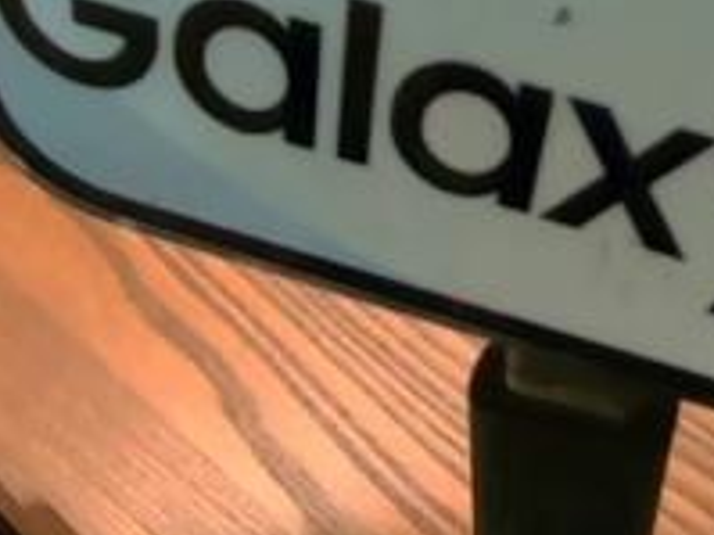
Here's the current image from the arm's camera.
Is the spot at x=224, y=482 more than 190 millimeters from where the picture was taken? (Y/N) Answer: Y
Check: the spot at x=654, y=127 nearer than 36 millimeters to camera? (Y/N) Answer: N
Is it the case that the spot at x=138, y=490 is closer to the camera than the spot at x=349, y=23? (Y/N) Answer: N
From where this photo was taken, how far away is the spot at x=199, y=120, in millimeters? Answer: 58
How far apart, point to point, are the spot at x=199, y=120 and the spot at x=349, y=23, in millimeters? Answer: 10
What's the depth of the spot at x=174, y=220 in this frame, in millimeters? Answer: 64
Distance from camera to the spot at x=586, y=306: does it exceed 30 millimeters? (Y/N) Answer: Y
